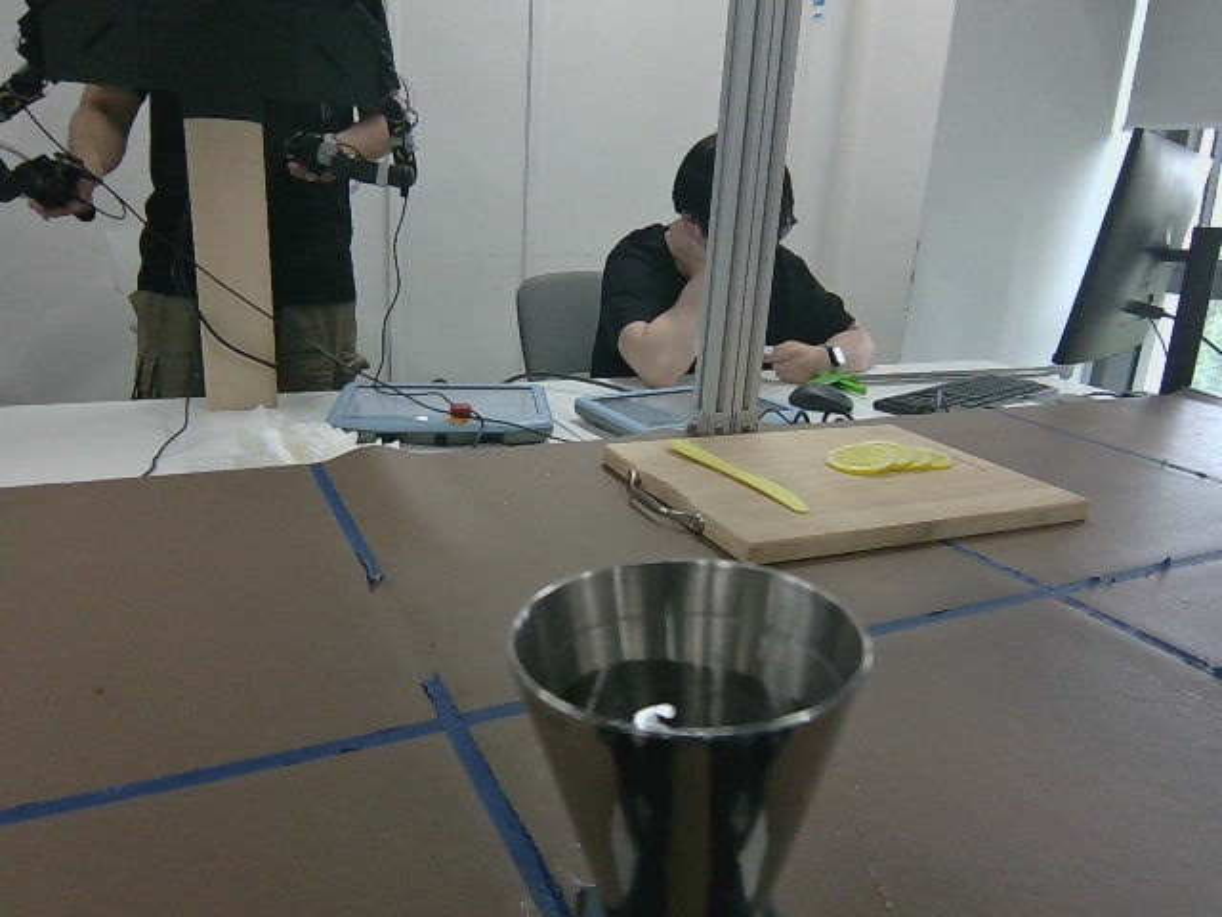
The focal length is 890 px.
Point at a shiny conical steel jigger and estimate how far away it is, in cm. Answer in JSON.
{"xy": [676, 822], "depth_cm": 19.1}
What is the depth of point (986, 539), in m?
0.667
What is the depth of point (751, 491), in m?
0.685
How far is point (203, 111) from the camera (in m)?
1.158
